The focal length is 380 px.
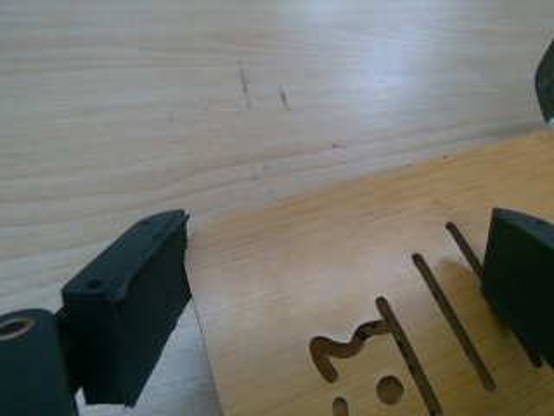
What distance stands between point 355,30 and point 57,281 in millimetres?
236

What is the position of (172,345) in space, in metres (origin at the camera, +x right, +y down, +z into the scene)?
(-0.038, 0.050, 0.139)

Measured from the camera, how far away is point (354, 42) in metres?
0.25

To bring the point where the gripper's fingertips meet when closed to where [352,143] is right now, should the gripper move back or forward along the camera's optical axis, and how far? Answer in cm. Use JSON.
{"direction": "forward", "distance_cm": 8.8}

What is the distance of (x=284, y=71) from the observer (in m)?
0.23

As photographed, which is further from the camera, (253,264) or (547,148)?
(547,148)

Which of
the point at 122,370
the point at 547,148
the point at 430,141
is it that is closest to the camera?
the point at 122,370

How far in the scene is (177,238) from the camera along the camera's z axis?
0.285 feet

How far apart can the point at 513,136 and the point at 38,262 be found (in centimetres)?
24.9

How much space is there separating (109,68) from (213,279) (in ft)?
0.60

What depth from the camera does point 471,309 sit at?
0.281 ft

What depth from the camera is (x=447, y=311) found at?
8.7 centimetres

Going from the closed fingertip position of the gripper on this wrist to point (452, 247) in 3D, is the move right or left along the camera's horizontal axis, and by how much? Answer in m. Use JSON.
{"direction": "right", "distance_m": 0.029}

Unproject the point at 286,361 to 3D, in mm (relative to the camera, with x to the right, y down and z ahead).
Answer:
(2, 32, 79)

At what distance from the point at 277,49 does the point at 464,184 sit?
17.7 centimetres

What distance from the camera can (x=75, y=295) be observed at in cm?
6.2

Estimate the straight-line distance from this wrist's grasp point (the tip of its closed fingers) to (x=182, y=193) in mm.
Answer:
88

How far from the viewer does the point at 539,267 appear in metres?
0.07

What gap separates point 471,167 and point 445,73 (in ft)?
0.54

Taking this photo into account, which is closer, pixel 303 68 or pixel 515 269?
pixel 515 269

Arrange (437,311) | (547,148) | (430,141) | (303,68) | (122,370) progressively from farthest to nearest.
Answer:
1. (303,68)
2. (430,141)
3. (547,148)
4. (437,311)
5. (122,370)

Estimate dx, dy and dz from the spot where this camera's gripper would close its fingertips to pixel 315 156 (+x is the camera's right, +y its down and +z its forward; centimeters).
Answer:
(0.4, -3.4, 8.1)

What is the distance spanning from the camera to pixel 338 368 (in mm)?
79

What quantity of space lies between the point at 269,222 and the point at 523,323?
0.197 feet

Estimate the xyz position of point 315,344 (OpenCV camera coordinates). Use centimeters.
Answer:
(0.9, 3.0, 8.3)

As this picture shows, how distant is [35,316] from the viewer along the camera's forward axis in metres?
0.06

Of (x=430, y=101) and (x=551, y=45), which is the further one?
(x=430, y=101)
